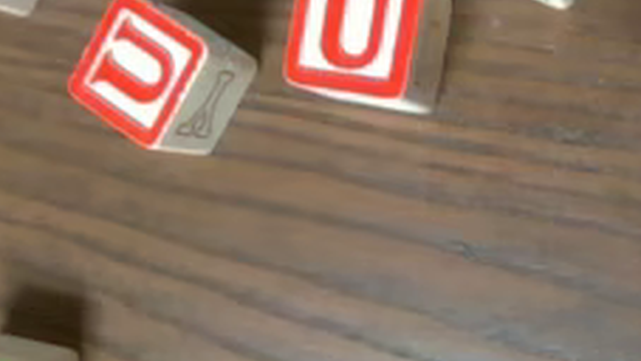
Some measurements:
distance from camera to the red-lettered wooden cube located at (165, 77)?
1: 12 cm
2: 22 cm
2
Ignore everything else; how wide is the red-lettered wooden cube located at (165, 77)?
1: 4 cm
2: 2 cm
1
